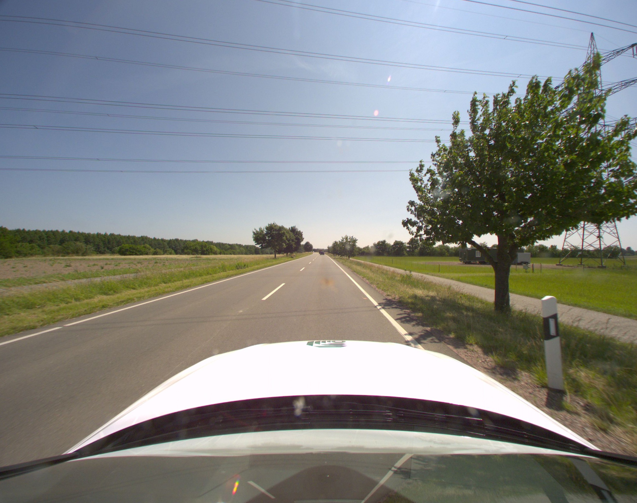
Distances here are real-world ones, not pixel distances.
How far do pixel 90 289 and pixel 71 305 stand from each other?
1727 mm

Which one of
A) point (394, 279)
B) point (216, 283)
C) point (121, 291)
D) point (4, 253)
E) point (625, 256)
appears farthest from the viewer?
point (4, 253)

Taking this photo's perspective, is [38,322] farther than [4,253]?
No

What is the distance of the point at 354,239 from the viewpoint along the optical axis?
167 feet

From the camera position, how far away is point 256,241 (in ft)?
148

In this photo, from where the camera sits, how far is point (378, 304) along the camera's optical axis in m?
6.71

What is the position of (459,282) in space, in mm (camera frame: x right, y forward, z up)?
(10751, 18741, -2524)

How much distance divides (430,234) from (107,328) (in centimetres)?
871

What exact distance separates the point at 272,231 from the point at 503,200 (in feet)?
129

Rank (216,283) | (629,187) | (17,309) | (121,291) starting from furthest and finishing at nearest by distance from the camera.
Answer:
(216,283)
(121,291)
(17,309)
(629,187)

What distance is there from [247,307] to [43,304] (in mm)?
5796

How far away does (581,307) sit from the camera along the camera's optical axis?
33.3ft

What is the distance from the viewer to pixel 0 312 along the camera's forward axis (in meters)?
5.89

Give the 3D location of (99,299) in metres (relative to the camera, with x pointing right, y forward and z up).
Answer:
(-7.53, 8.04, -1.64)

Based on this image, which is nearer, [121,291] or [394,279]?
[121,291]

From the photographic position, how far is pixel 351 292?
9.07m

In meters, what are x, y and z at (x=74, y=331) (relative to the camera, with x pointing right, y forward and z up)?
(-5.02, 4.81, -1.62)

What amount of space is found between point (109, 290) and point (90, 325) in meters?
5.02

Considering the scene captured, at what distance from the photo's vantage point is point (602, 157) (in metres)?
5.95

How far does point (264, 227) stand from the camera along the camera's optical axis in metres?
44.1

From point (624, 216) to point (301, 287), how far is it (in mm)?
9232

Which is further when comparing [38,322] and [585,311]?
[585,311]

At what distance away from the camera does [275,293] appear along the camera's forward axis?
888 centimetres
